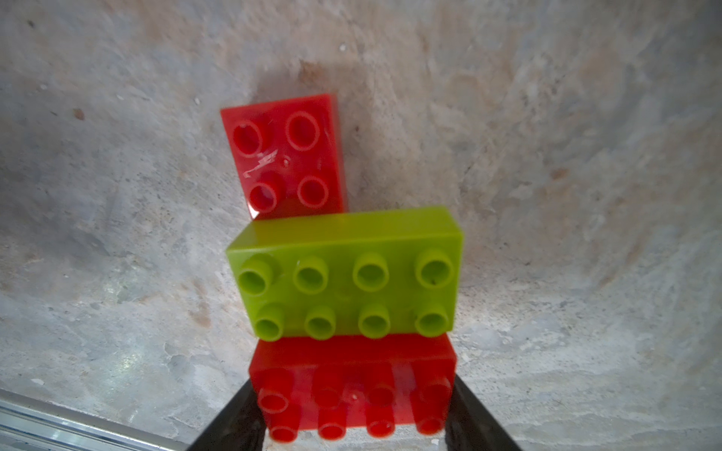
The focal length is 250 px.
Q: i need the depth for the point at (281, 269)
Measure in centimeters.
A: approximately 6.9 cm
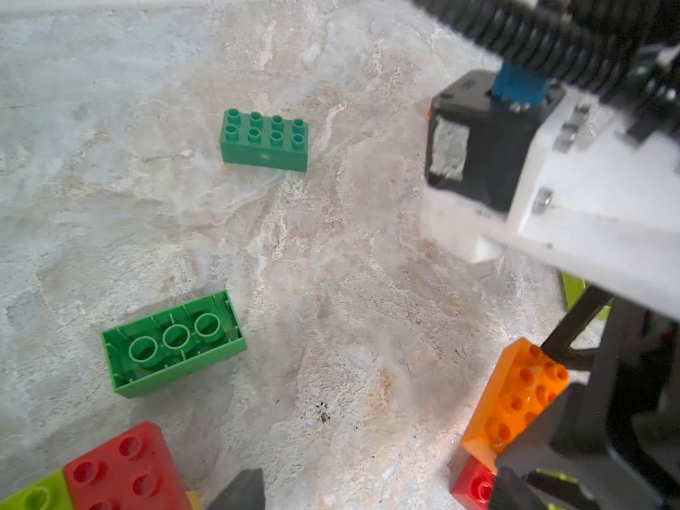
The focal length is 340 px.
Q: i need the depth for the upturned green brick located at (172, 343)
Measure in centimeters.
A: approximately 19.6 cm
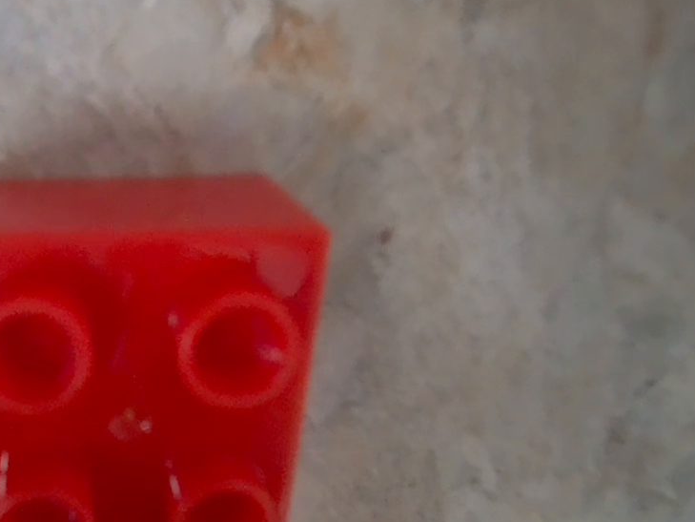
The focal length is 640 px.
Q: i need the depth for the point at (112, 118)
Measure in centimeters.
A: approximately 6.4 cm
